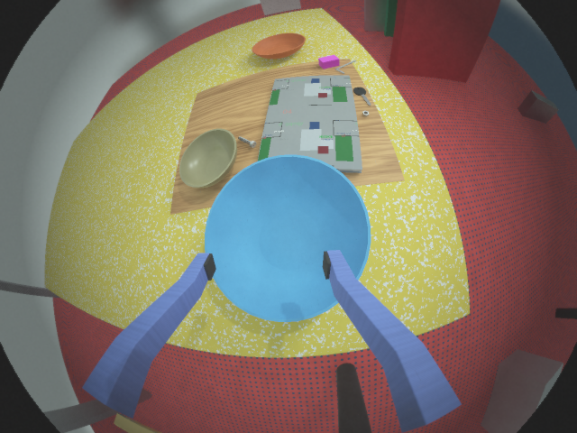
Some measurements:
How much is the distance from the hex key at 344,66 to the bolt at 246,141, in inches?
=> 10.8 inches
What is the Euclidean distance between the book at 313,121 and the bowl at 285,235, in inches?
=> 7.1 inches
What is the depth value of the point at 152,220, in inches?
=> 12.0 inches
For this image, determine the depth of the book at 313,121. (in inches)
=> 11.0 inches
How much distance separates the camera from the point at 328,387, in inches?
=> 25.3 inches
